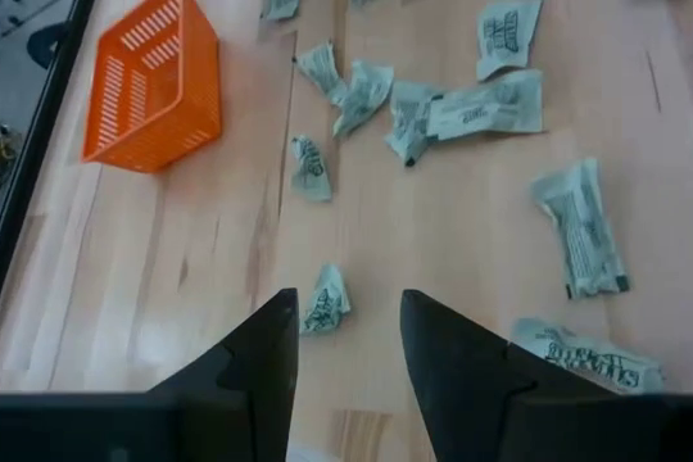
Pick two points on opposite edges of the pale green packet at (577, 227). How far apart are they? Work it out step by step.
Real span ~ 6.0 cm
Edges: (562, 170), (595, 294)
Span in pixels = sqrt((595 - 562)**2 + (294 - 170)**2) = 128 px
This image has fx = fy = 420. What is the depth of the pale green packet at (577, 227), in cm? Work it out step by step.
Depth = focal length * real span / span in pixels = 420 * 6.0 / 128 = 19.7 cm
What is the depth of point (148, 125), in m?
0.307
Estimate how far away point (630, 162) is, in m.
0.187
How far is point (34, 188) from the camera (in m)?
0.482
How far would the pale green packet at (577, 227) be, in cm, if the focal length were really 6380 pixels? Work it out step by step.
Depth = focal length * real span / span in pixels = 6380 * 6.0 / 128 = 299.1 cm
